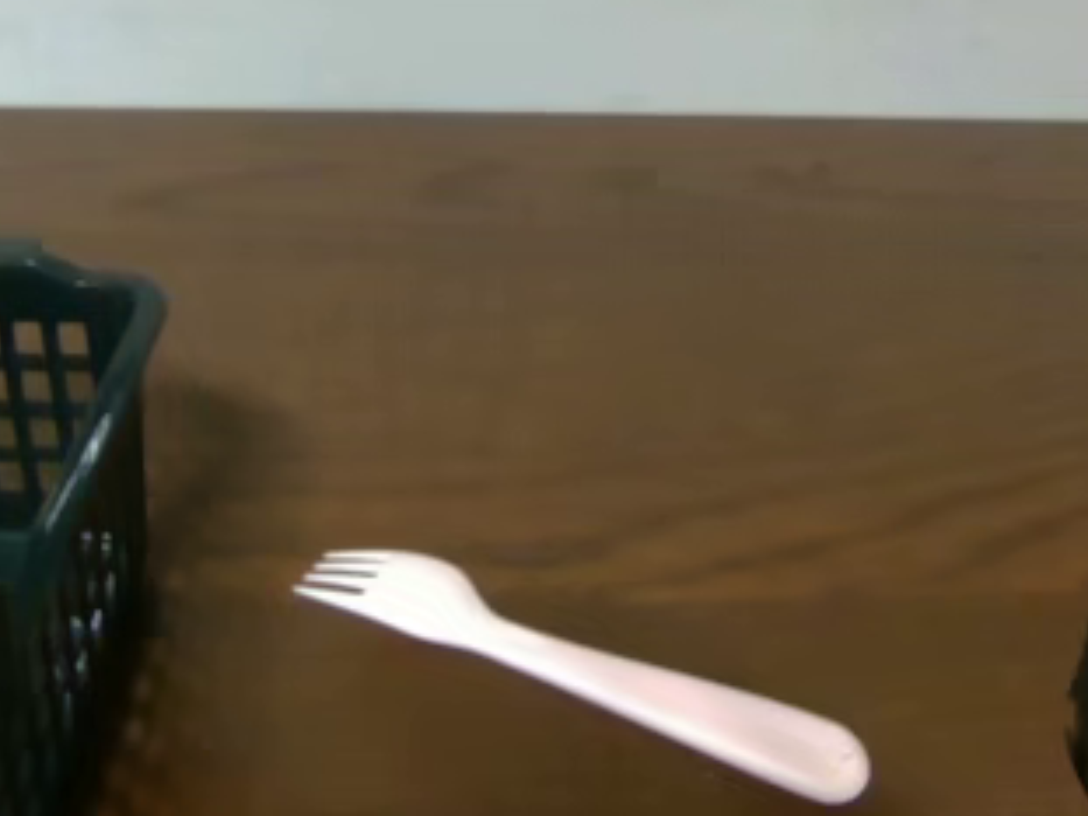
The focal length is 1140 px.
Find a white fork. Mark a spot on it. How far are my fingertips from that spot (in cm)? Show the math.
Where the fingertips would meet: pixel (533, 671), depth ~ 9.5 cm
White fork: pixel (400, 590), depth ~ 32.2 cm
Forward = object depth - fingertip depth = 32.2 - 9.5 = 22.7 cm
Right of the fingertips ~ -3.8 cm
Down from the fingertips ~ 6.0 cm
Distance = sqrt(forward**2 + right**2 + down**2) = sqrt(22.7**2 + (-3.8)**2 + 6.0**2) = 23.8 cm
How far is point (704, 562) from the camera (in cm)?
34.0
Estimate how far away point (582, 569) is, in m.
0.34
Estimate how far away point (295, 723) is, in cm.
28.6
